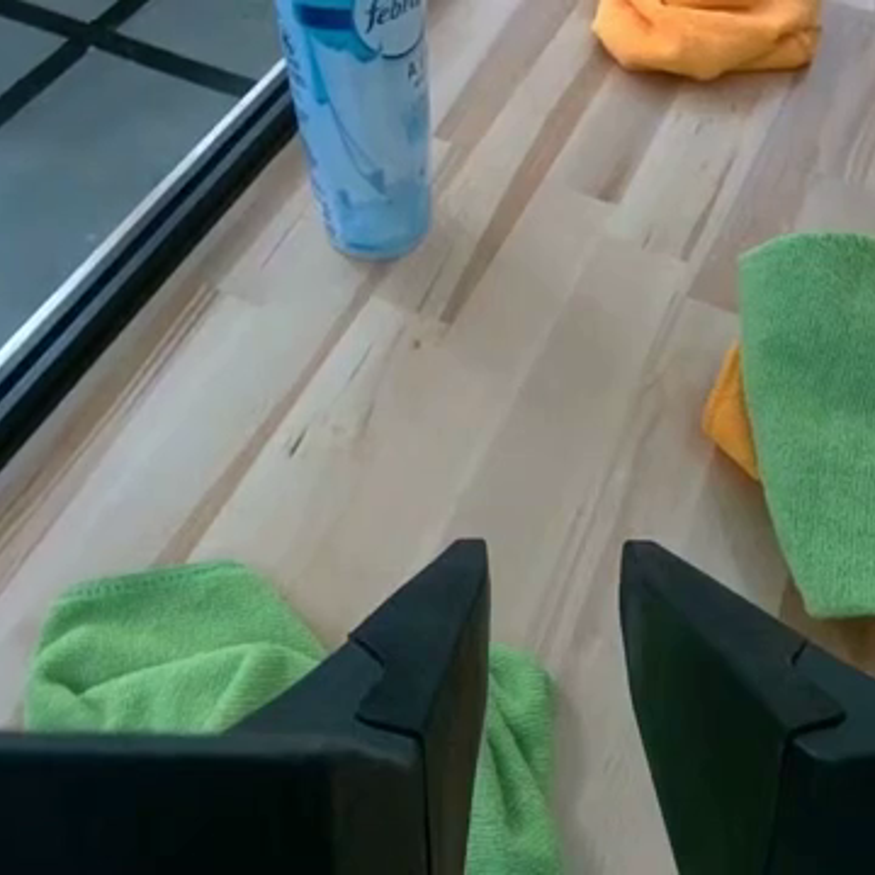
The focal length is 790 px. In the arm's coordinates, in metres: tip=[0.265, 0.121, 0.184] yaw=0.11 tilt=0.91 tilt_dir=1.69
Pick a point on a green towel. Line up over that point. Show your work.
Green towel: at (173, 657)
Going straight down, the gripper lands at: (533, 787)
Error right in the picture ≈ -0.129 m
Error up in the picture ≈ 0.044 m
Picture right, in the arm's axes = (cos(yaw), sin(yaw)) = (cos(0.11), sin(0.11)) = (0.994, 0.110)
Picture up, in the arm's axes = (-sin(yaw), cos(yaw)) = (-0.110, 0.994)
Move = error right × picture right + error up × picture up = -0.129 × (0.994, 0.110) + 0.044 × (-0.110, 0.994) = (-0.133, 0.030) m
Target = tip + move = (0.265, 0.121) + (-0.133, 0.030) = (0.132, 0.151) m
Length of the move = √((-0.133)² + 0.030²) = 0.136 m
Lined up before moving (within 0.02 m)? 0.136 ≥ 0.02, so no
